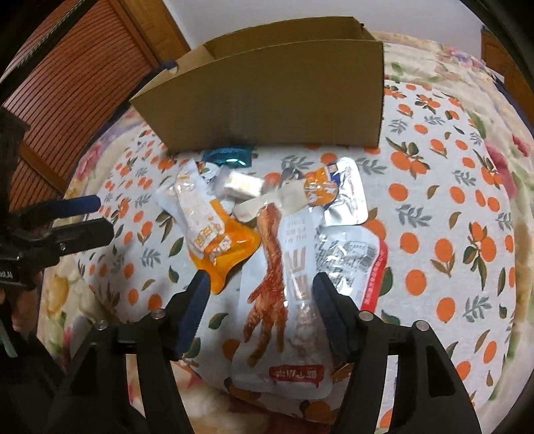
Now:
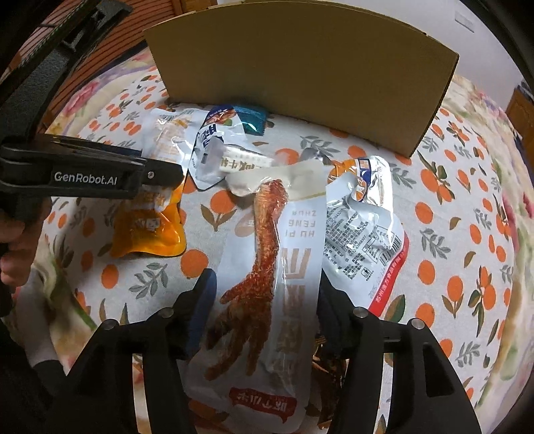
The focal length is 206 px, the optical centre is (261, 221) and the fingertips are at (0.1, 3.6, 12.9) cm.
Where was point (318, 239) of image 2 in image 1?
[309, 239]
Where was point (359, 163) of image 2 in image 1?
[328, 168]
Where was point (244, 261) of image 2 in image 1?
[260, 268]
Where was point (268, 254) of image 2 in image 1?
[275, 258]
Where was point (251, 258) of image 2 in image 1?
[264, 264]
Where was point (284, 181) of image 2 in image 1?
[277, 203]
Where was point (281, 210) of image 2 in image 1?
[278, 224]
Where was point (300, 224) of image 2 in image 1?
[295, 232]
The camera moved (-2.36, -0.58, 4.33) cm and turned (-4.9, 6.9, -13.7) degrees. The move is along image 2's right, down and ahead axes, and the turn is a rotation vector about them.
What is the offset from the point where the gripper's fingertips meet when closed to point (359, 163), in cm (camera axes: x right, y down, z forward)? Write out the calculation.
Same point in image 1: (328, 168)
Lens distortion: too large to triangulate
Depth by eye: about 14.6 cm
Right of the camera: about 7.8 cm
Down from the camera: about -4.7 cm
Offset = (right, down, depth) - fingertips = (7.8, -4.7, 14.6) - (0.1, 3.6, 12.9) = (7.7, -8.3, 1.7) cm
Between the fingers? no
